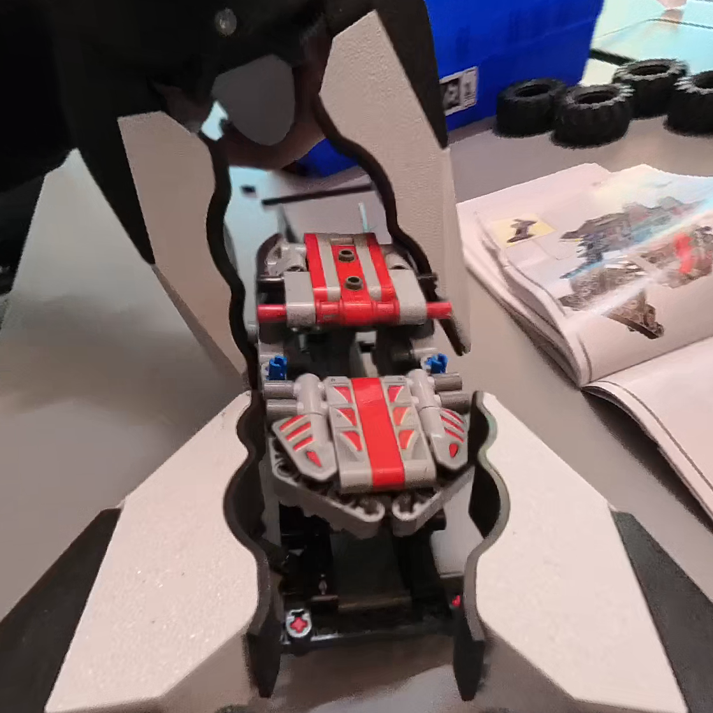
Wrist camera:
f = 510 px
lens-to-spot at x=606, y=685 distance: 5.7 cm
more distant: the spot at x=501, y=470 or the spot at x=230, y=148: the spot at x=230, y=148
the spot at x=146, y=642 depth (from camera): 6.3 cm
